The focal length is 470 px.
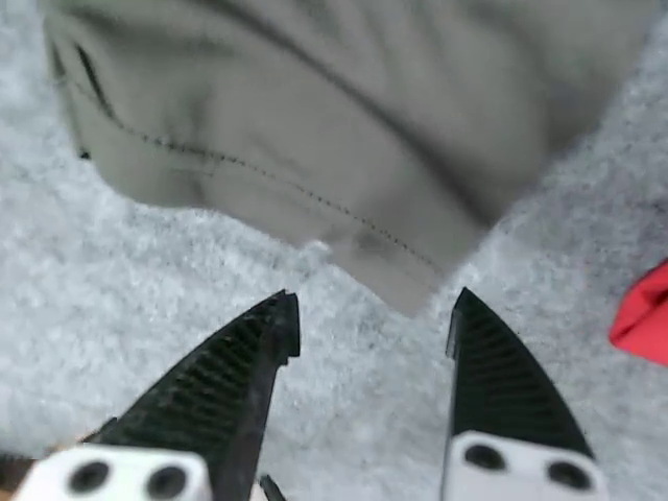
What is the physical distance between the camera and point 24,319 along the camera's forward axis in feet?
0.592

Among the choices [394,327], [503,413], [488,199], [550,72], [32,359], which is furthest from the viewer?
[32,359]

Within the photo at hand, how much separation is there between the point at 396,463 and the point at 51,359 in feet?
0.491

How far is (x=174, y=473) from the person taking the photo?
7.4cm

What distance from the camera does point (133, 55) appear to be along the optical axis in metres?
0.120

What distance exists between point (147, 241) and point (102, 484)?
0.093 metres

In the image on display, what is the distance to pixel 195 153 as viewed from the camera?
0.438 feet

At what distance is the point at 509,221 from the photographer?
13.6 centimetres

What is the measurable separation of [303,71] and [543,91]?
5.9cm

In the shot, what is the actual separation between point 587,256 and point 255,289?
0.339ft

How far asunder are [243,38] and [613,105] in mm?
91

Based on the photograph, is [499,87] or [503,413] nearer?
[503,413]

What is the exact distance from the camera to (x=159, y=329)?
0.576ft

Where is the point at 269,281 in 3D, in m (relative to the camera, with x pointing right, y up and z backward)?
(-0.019, -0.012, -0.157)

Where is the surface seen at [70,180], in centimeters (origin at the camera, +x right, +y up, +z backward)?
(-7.8, 1.9, -14.4)

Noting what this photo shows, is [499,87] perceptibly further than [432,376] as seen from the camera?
No

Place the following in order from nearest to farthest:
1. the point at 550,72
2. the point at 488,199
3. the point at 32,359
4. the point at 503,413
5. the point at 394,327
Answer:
the point at 503,413 → the point at 550,72 → the point at 488,199 → the point at 394,327 → the point at 32,359

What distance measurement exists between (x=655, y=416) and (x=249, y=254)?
0.527 ft

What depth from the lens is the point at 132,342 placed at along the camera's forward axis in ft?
0.594

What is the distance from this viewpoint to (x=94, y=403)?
0.672ft

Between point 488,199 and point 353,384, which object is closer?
point 488,199

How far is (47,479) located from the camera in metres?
0.070

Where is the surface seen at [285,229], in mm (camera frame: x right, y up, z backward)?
(-13, 5, -145)
